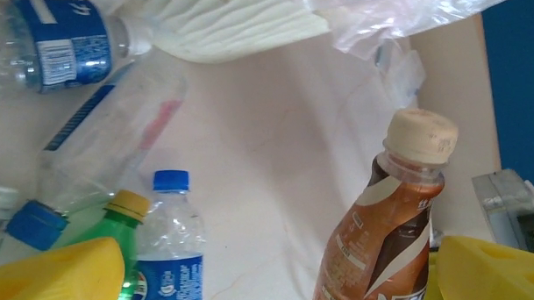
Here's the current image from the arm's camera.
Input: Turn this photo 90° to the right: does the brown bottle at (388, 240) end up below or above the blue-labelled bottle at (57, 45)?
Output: below
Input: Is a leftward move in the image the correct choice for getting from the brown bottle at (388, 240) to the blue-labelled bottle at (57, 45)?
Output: yes
